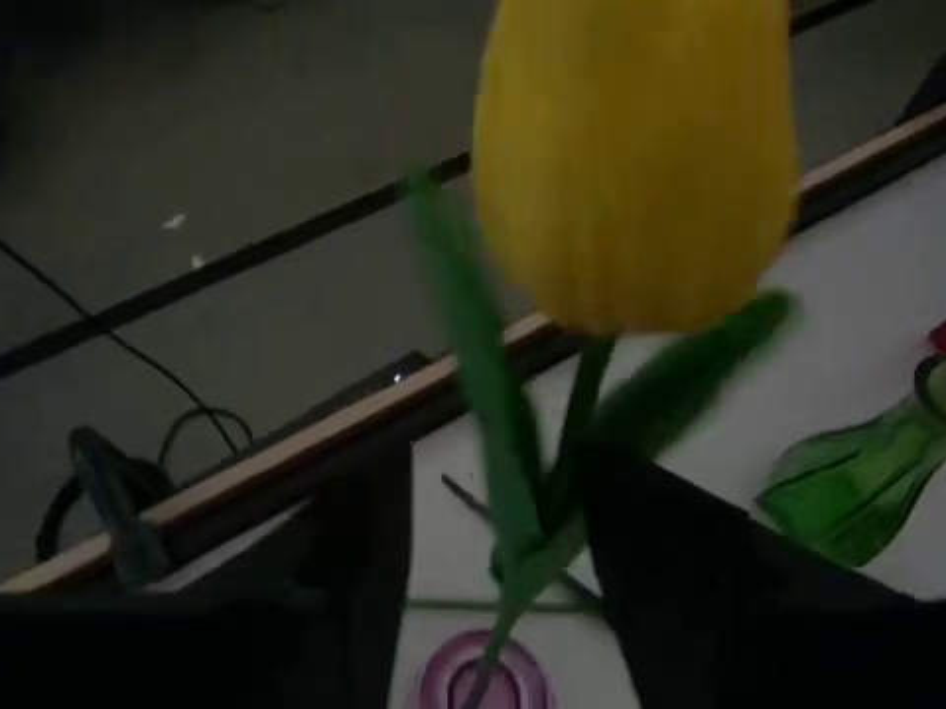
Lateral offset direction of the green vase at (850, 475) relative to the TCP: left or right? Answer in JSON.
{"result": "right"}

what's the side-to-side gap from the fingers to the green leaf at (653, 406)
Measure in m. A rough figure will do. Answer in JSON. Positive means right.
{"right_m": 0.03}

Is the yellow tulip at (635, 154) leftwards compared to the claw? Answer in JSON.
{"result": false}

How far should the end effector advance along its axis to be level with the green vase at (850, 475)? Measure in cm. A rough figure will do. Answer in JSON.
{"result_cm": 16}

